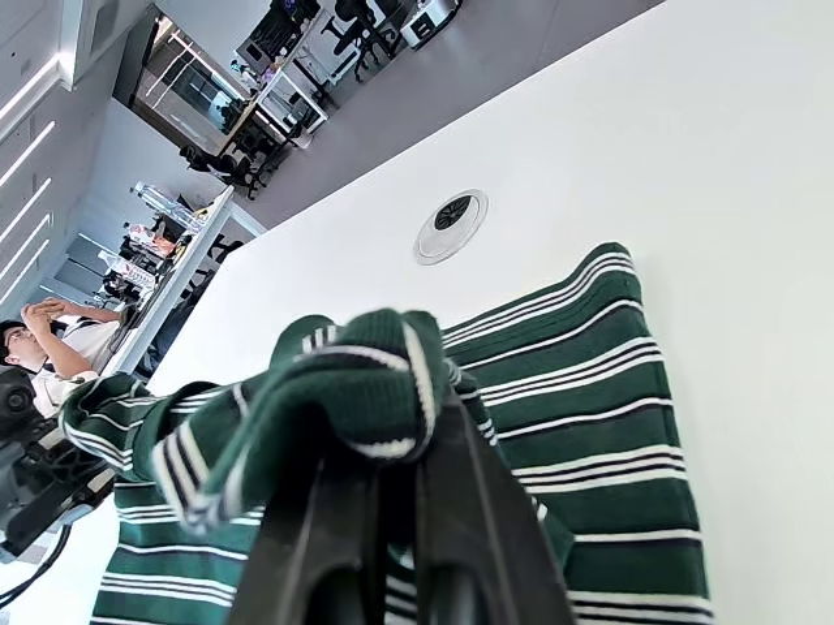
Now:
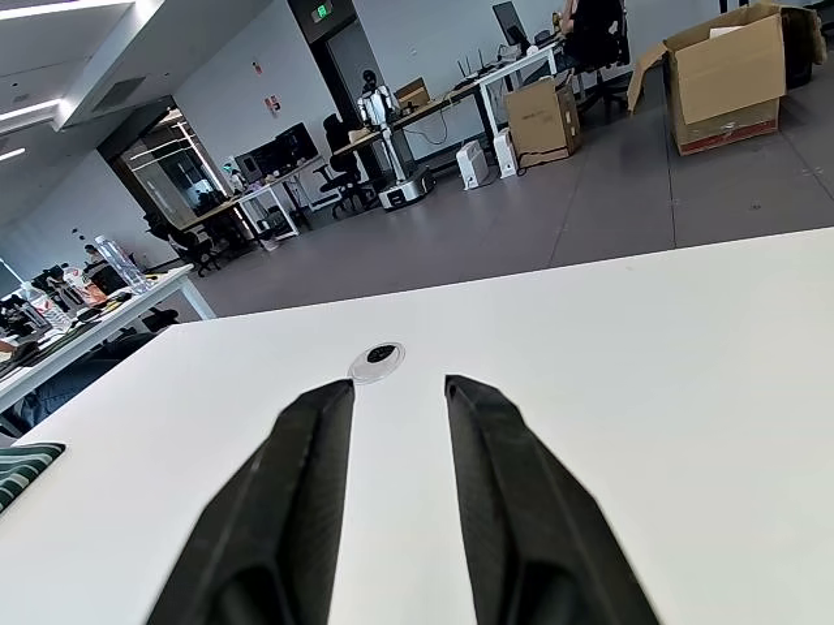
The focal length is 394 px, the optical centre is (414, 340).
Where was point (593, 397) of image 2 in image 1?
out of view
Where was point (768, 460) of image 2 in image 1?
out of view
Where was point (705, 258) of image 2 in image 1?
out of view
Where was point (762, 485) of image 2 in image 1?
out of view
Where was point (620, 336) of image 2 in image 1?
out of view
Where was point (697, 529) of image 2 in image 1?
out of view
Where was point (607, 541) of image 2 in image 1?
on the gripper
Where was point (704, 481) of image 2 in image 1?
out of view
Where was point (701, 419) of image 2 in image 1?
out of view
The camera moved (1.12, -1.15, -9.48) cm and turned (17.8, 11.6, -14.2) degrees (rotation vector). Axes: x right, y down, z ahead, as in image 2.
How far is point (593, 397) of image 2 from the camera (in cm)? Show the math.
Same point in image 1: out of view, so can't triangulate
Estimated depth ≈ 25.2 cm
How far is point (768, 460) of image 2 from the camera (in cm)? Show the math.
Same point in image 1: out of view, so can't triangulate
Estimated depth ≈ 18.3 cm
